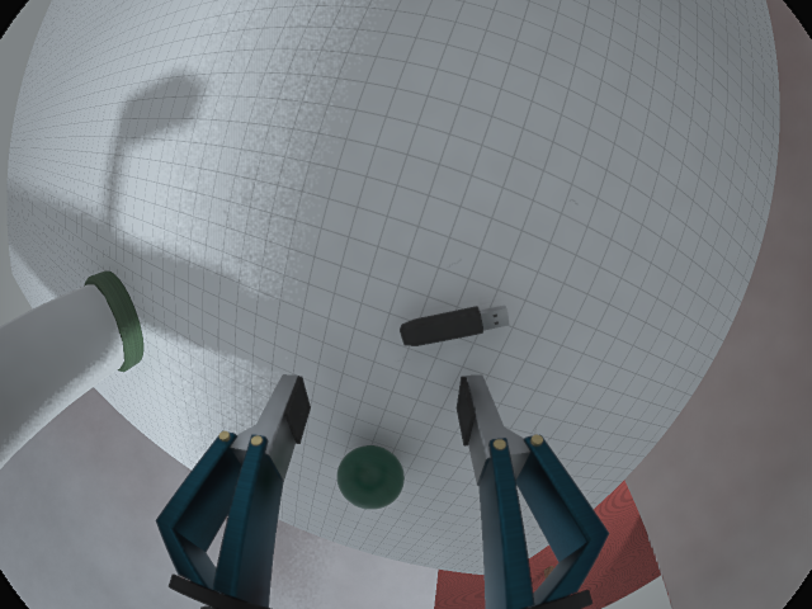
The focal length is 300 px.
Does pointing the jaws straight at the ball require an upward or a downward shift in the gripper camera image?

In the picture, down.

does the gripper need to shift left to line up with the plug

Nope.

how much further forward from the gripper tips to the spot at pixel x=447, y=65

I'd say 3.0 cm.

